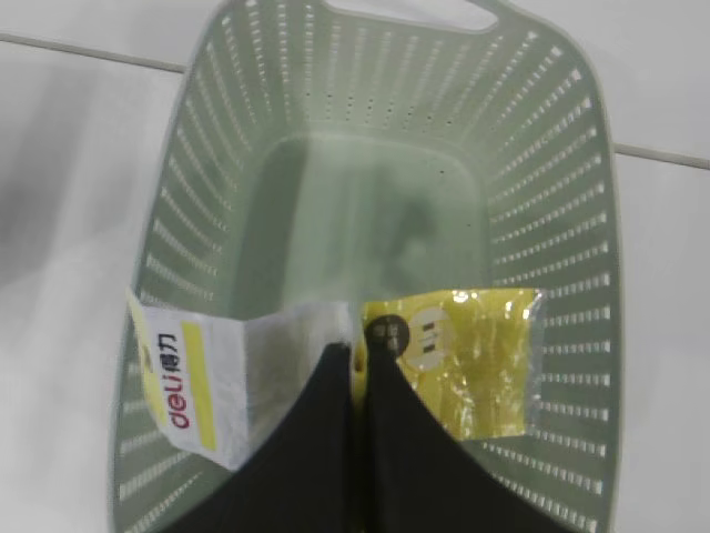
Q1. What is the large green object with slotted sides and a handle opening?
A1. A plastic basket

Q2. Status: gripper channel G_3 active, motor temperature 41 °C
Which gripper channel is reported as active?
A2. G_3

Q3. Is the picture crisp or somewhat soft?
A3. Somewhat soft

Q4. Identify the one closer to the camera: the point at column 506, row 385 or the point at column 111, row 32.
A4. the point at column 506, row 385

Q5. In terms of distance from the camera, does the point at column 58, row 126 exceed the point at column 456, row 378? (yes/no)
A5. yes

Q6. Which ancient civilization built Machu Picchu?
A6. Machu Picchu was built by the Inca civilization.

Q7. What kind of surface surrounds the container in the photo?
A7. A pale, smooth surface with a thin dark line

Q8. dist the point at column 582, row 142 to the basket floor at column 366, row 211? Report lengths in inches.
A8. ~4 inches

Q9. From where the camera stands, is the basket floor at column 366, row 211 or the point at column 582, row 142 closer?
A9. the point at column 582, row 142

